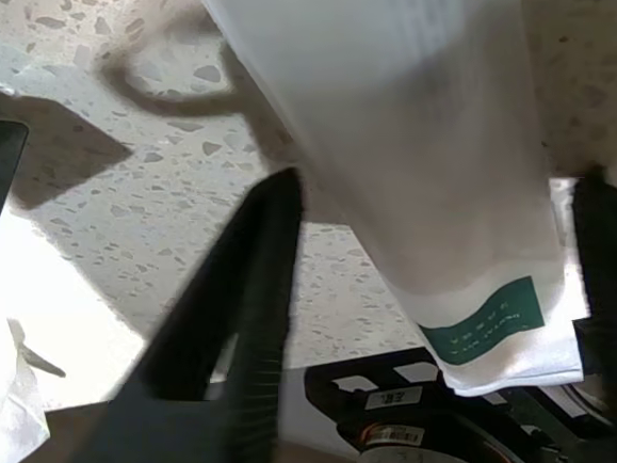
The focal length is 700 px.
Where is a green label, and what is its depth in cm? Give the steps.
Position in the image: (510, 313)
Edge pixels: (434, 348), (536, 299)
Size in pixels = sqrt((536 - 434)^2 + (348 - 299)^2) = 113 px
Actual size ≈ 2.6 cm
Distance from the camera = focal length * actual size / size in pixels = 700 * 2.6 / 113 = 16.1 cm
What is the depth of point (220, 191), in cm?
14.2
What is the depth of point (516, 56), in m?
0.093
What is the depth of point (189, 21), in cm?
10.3
